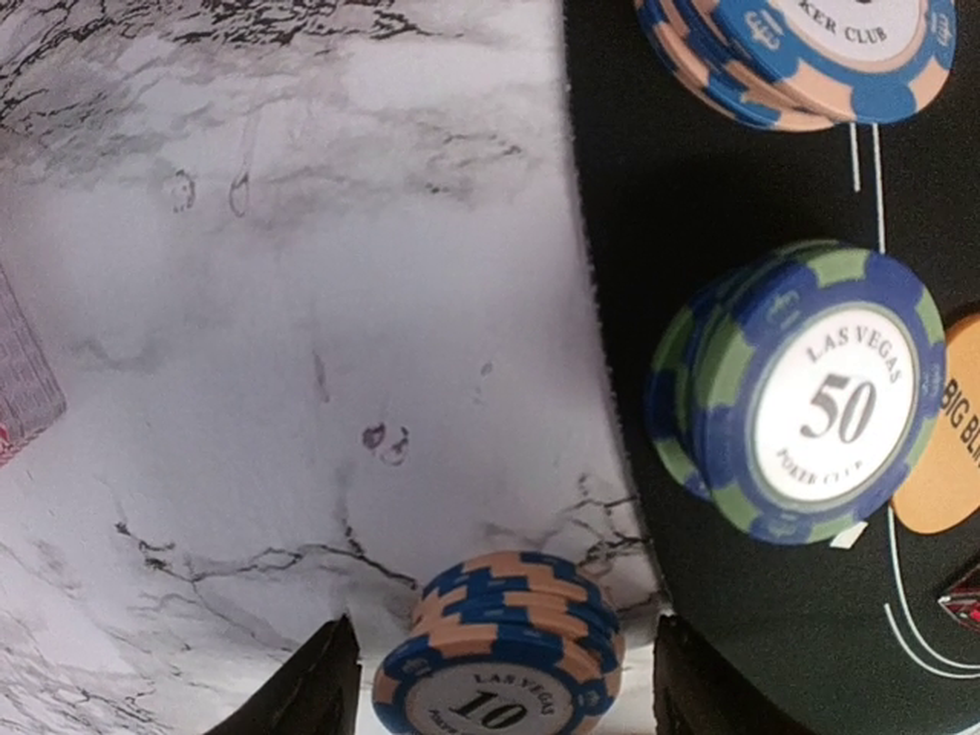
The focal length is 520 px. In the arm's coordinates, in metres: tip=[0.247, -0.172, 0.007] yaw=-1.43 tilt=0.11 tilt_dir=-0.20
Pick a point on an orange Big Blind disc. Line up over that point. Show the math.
Orange Big Blind disc: pixel (937, 498)
Where the gripper would land: (504, 646)
Gap right in the image ≈ 0.093 m
Gap up in the image ≈ 0.028 m
Image right, in the arm's axes = (cos(yaw), sin(yaw)) = (cos(-1.43), sin(-1.43)) = (0.140, -0.990)
Image up, in the arm's axes = (-sin(yaw), cos(yaw)) = (0.990, 0.140)
Move = gap right × image right + gap up × image up = 0.093 × (0.140, -0.990) + 0.028 × (0.990, 0.140) = (0.041, -0.088) m
Goal = tip + move = (0.247, -0.172) + (0.041, -0.088) = (0.288, -0.260) m
Length of the move = √(0.041² + (-0.088)²) = 0.097 m
Lined up already (within 0.02 m)? 0.097 ≥ 0.02, so no
